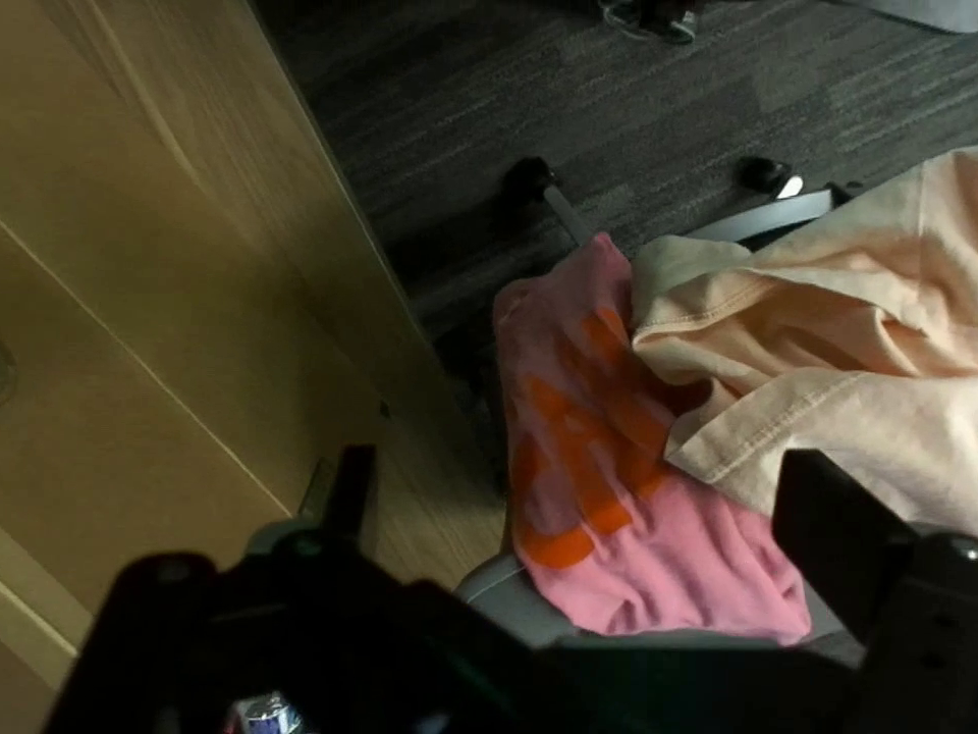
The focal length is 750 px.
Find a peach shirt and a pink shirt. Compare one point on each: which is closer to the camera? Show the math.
Peach shirt: pixel (934, 337), depth ≈ 28.6 cm
Pink shirt: pixel (680, 561), depth ≈ 33.0 cm
Comparison: 28.6 < 33.0
Closer to the camera: peach shirt
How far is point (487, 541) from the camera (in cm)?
76.7
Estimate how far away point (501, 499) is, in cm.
74.8
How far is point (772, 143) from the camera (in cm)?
133.8
